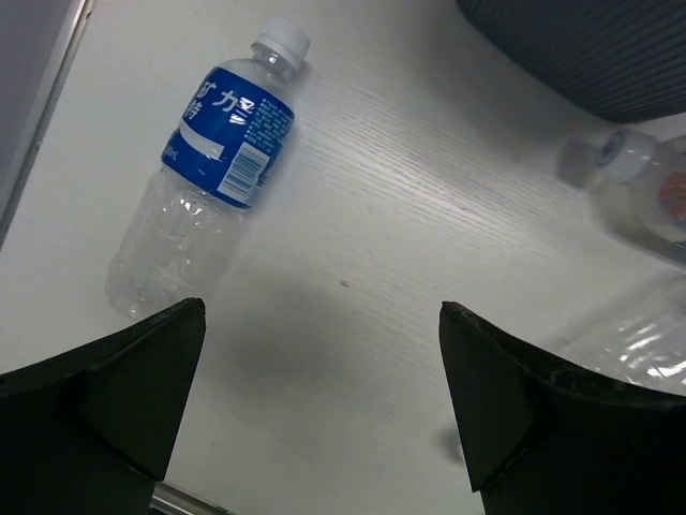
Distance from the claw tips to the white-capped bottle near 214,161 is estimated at 14.1 centimeters.
